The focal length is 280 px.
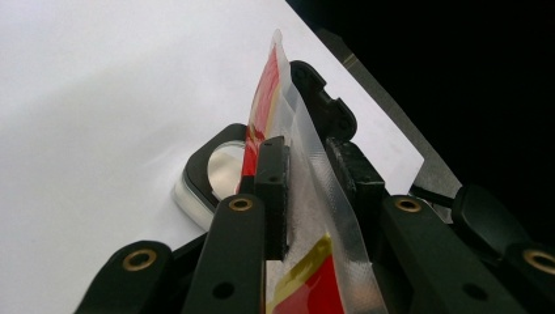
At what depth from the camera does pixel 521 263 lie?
0.06m

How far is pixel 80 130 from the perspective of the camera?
0.26 metres

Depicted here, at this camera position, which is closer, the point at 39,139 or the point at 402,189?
the point at 39,139

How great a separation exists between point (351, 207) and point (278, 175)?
2.3cm

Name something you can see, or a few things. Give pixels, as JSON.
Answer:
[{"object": "case", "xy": [217, 172]}]

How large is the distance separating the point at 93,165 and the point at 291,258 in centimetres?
24.5

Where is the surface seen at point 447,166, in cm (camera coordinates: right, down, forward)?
(83.1, 5.1, 137.1)

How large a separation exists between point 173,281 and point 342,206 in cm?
4.7

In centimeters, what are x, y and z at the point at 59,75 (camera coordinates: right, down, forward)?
(-20.9, -7.8, 27.1)

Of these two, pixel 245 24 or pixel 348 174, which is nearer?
pixel 348 174

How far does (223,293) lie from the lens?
5.2 cm

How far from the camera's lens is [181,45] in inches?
13.44

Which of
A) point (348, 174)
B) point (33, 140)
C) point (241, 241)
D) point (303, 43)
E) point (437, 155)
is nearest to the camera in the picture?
point (241, 241)

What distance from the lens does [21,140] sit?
0.24 m

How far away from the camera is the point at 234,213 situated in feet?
0.23

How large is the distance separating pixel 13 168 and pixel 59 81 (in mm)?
90

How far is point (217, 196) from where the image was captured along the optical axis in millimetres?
218

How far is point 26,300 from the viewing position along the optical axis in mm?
210
